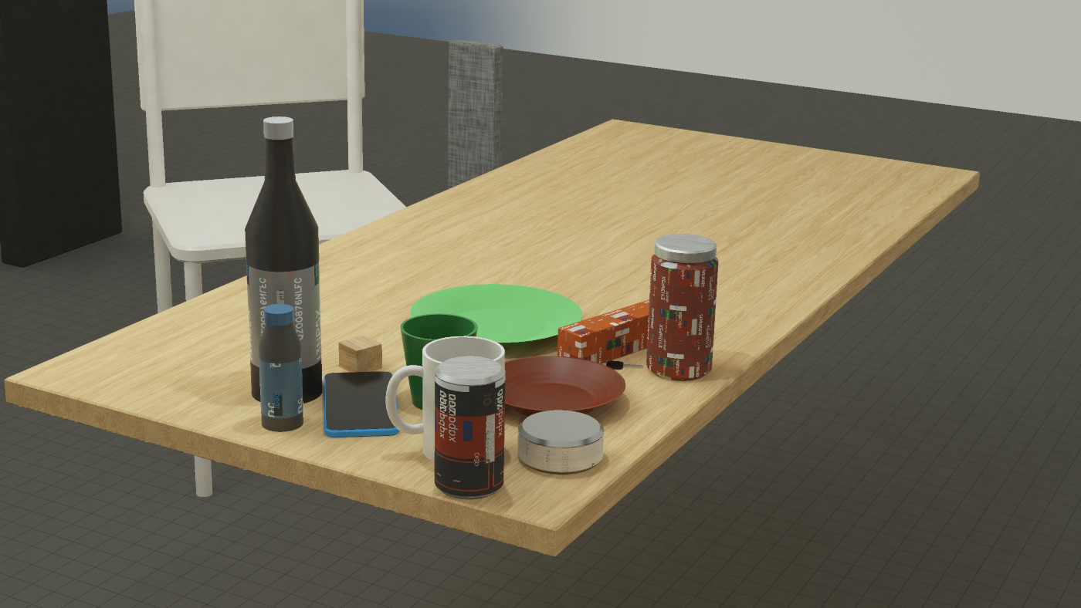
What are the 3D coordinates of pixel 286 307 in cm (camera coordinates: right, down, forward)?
(-25.7, 0.4, 165.1)

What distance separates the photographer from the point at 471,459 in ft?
4.971

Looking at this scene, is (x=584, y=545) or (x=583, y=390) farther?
(x=584, y=545)

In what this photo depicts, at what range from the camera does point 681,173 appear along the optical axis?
266.8 cm

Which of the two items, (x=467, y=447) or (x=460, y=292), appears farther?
(x=460, y=292)

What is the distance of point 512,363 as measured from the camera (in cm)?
180.4

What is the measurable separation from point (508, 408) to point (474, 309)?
30.0 centimetres

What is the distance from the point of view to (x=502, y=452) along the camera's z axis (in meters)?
1.537

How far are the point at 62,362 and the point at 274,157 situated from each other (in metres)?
0.382

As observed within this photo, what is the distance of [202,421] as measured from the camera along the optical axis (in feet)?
5.541

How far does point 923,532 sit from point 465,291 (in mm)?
1139

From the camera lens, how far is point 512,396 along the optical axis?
1.761 meters

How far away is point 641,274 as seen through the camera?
7.136 ft

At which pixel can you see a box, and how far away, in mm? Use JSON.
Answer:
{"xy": [606, 335], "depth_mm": 1859}

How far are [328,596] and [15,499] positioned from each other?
2.159ft

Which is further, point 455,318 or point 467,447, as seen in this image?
point 455,318

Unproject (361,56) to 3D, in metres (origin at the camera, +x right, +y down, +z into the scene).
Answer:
(-0.341, -0.472, 3.110)

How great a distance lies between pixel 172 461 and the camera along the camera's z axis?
2994 mm
